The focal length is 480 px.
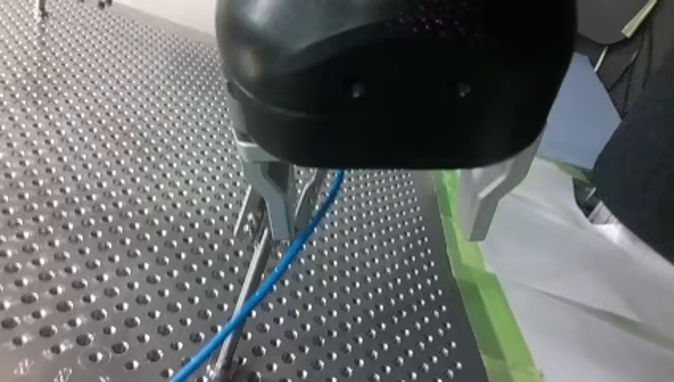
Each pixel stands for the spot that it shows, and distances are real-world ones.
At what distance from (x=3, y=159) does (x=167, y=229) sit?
139 mm

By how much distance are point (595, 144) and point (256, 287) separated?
0.965m

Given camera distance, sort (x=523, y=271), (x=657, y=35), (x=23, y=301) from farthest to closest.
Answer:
(x=657, y=35) > (x=523, y=271) > (x=23, y=301)

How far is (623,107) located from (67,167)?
1.176 metres

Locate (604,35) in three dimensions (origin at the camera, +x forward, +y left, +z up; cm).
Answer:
(118.6, -64.2, 41.7)

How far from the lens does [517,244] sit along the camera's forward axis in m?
0.580

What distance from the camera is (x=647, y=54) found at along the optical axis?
43.71 inches

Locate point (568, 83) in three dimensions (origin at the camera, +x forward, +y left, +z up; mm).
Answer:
(1143, -532, 289)

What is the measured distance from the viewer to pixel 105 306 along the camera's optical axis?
0.302 m

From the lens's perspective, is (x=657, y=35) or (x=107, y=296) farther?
(x=657, y=35)

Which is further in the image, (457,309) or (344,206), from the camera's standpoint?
(344,206)

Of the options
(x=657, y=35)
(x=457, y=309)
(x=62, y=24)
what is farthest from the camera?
(x=657, y=35)

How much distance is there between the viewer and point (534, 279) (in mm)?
521

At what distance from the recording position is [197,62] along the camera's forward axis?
0.684 m

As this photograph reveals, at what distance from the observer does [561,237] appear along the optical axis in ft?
2.181

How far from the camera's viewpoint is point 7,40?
540mm

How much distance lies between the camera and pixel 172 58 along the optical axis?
0.664 meters

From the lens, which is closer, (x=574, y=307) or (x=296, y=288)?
(x=296, y=288)

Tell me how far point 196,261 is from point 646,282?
1.928ft

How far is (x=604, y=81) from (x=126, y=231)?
3.992ft

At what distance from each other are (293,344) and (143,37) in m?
0.551

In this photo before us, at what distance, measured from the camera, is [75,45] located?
593mm

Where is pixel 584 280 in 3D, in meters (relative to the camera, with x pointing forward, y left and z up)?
(0.566, -0.282, -0.087)
